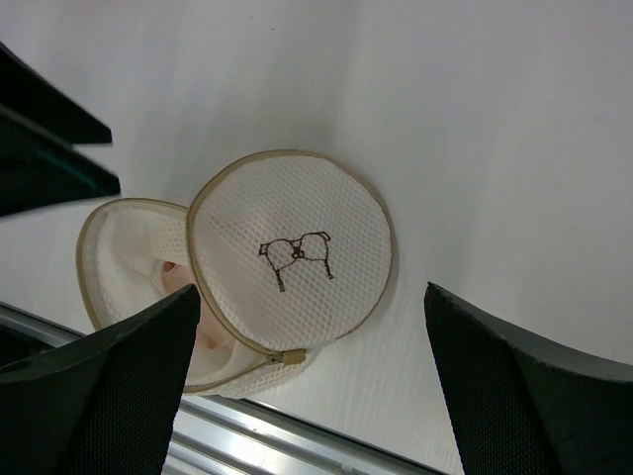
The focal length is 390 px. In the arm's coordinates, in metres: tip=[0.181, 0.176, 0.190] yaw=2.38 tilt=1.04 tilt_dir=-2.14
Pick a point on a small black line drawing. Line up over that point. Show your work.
Small black line drawing: at (282, 256)
Going straight down, the gripper lands at: (373, 292)
Gap right in the image ≈ -0.062 m
Gap up in the image ≈ 0.027 m
Image right, in the arm's axes = (cos(yaw), sin(yaw)) = (cos(2.38), sin(2.38)) = (-0.724, 0.690)
Image up, in the arm's axes = (-sin(yaw), cos(yaw)) = (-0.690, -0.724)
Move = gap right × image right + gap up × image up = -0.062 × (-0.724, 0.690) + 0.027 × (-0.690, -0.724) = (0.026, -0.062) m
Target = tip + move = (0.181, 0.176) + (0.026, -0.062) = (0.207, 0.114) m
Length of the move = √(0.026² + (-0.062)²) = 0.067 m
Lined up to begin with (within 0.02 m)? 0.067 ≥ 0.02, so no
